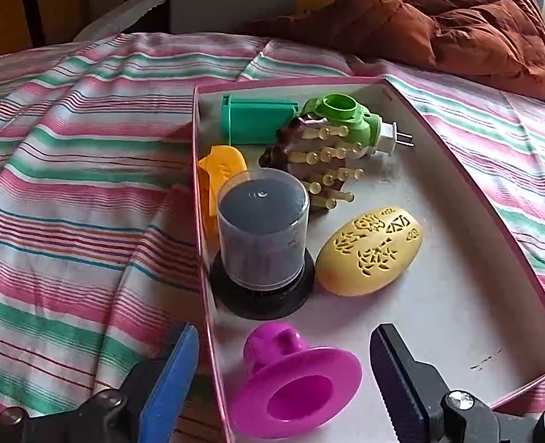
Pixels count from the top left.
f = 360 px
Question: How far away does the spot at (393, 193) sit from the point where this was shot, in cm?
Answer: Maybe 25.3cm.

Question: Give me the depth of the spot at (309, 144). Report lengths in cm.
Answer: The spot at (309, 144) sits about 20.8cm away.

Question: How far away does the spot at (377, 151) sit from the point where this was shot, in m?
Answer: 0.269m from the camera.

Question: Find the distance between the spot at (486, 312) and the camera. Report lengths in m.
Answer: Roughly 0.187m from the viewpoint.

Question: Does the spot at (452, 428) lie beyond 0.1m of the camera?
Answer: No.

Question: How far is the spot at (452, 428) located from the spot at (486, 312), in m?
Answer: The distance is about 0.155m.

